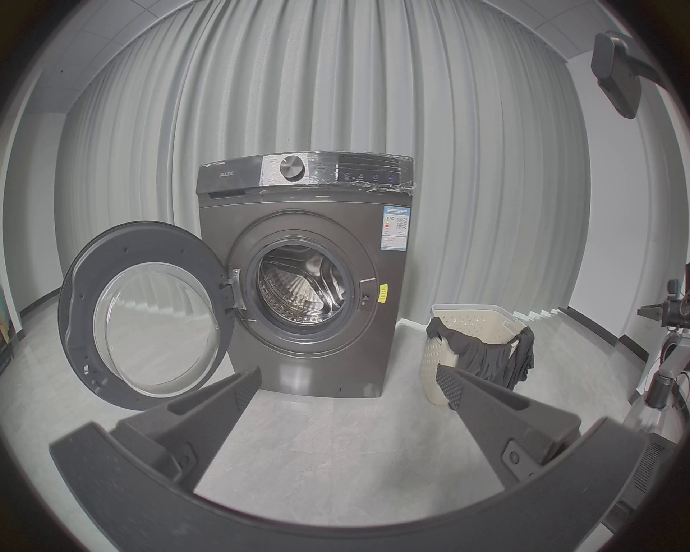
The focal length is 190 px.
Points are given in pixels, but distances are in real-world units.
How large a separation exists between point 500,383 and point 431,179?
1.033m

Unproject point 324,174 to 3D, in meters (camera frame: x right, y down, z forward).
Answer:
(-0.048, -0.238, 0.406)

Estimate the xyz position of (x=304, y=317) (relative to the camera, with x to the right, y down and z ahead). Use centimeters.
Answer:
(-14.0, 14.4, 63.4)

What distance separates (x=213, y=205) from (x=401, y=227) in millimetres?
512

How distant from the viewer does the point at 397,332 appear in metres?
1.127

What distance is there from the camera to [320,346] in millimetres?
572

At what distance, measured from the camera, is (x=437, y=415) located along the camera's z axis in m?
0.576

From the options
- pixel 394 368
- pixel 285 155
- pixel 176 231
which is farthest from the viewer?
pixel 394 368

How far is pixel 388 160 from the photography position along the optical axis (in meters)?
0.400

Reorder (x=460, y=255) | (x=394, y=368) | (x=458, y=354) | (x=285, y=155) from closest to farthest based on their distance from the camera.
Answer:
(x=285, y=155) → (x=458, y=354) → (x=394, y=368) → (x=460, y=255)

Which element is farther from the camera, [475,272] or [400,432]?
[475,272]

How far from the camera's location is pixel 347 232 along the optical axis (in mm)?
460

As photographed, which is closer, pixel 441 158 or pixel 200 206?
pixel 200 206

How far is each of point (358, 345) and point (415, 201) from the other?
0.809 m

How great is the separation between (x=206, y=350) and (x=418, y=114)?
137.8 cm

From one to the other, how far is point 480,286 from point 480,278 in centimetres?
5.5

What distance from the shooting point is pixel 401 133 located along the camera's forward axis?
0.823 m

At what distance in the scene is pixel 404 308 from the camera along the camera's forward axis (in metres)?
1.191

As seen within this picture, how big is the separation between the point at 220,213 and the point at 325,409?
0.755 metres

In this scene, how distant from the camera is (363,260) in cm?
48.6

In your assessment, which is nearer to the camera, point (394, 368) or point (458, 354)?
point (458, 354)

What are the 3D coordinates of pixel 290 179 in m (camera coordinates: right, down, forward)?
(-0.130, -0.229, 0.407)

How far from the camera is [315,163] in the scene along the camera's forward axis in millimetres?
402
